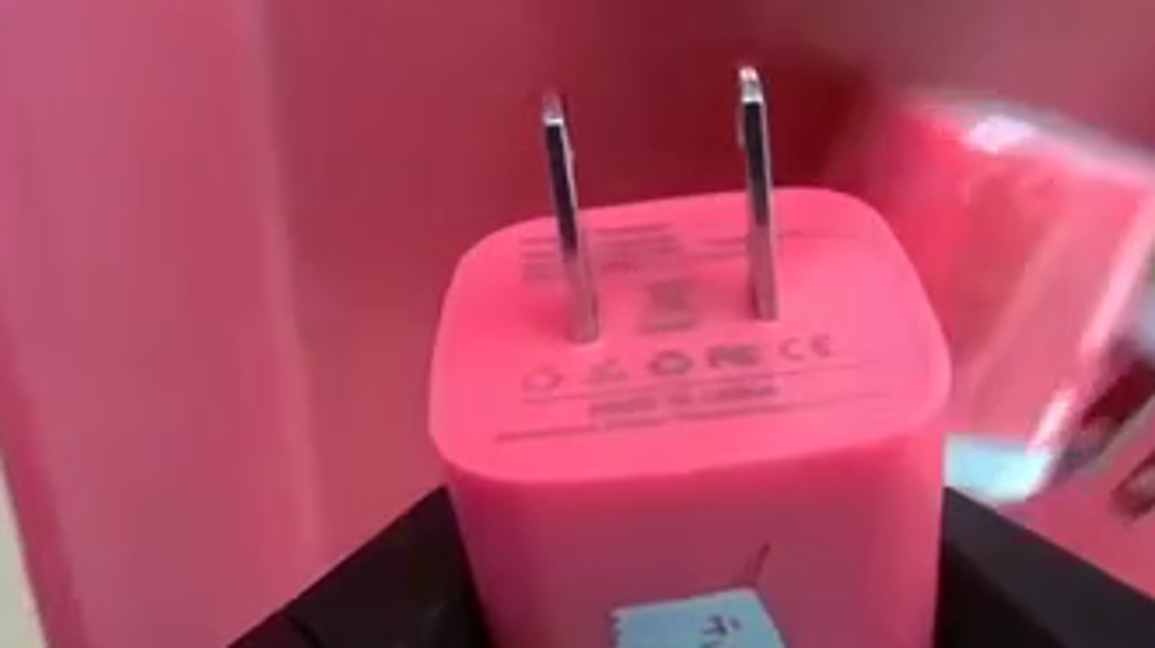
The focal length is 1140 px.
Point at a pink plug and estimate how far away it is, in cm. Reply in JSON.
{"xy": [691, 527], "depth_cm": 7.5}
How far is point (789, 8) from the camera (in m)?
0.116
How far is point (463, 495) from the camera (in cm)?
7.6
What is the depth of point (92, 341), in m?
0.122
